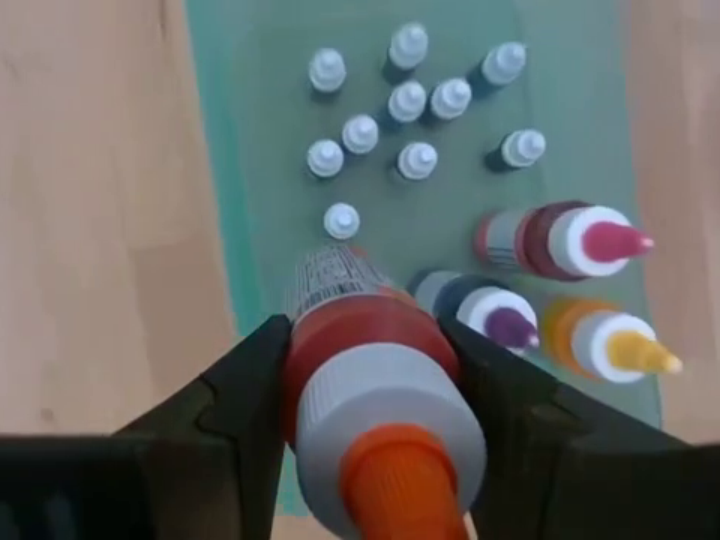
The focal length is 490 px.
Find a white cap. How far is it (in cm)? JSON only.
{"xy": [324, 155], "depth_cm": 23.7}
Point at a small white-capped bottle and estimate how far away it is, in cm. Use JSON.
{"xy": [417, 159], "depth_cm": 23.9}
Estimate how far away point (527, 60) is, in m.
0.276
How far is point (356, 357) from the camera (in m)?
0.082
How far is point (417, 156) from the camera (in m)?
0.239
